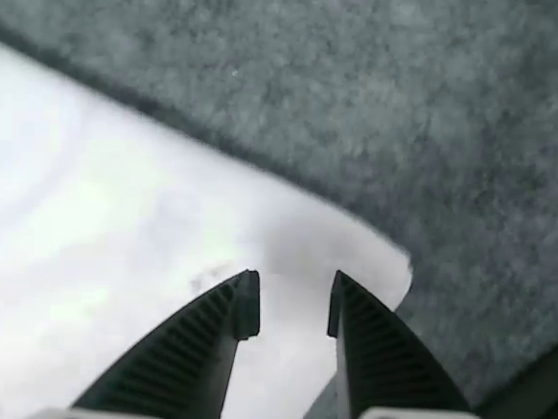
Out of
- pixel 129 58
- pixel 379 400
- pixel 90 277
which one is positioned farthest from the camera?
pixel 90 277

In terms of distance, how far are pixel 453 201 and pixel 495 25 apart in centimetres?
5.1

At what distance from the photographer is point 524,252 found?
0.466 ft

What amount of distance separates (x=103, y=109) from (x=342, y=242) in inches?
3.16

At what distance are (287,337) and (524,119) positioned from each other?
0.335 ft

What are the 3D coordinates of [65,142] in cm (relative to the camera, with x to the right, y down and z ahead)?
(-6.0, -1.9, 12.3)

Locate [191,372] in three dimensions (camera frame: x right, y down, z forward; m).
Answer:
(-0.018, 0.034, 0.090)

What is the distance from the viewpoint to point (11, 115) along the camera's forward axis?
0.120 m

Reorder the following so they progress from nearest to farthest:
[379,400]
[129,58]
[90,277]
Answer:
1. [379,400]
2. [129,58]
3. [90,277]

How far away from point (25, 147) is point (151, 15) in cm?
5.1

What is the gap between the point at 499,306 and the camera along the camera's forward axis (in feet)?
0.487

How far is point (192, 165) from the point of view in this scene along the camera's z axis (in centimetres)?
12.7

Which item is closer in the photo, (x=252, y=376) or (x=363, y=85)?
(x=363, y=85)

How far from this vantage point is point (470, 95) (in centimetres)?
12.4

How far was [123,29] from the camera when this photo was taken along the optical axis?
0.115 meters

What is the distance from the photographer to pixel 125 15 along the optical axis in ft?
0.372

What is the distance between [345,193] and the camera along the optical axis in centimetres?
13.2

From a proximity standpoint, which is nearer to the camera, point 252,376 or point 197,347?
point 197,347

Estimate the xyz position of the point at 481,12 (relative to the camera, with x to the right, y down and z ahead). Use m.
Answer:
(0.055, -0.054, 0.117)

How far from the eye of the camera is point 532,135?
12.9cm

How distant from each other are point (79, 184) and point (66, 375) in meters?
0.069

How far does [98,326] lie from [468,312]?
0.410ft
